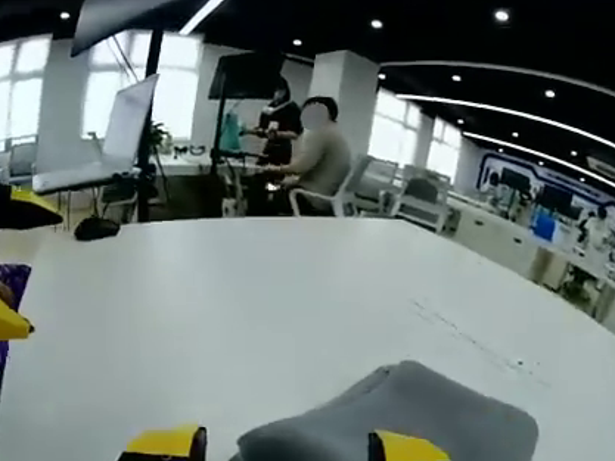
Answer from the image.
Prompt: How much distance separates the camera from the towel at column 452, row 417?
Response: about 176 millimeters

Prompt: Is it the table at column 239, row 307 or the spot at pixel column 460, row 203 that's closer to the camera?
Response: the table at column 239, row 307

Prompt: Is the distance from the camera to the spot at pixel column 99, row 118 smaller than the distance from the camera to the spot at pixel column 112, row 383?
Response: no

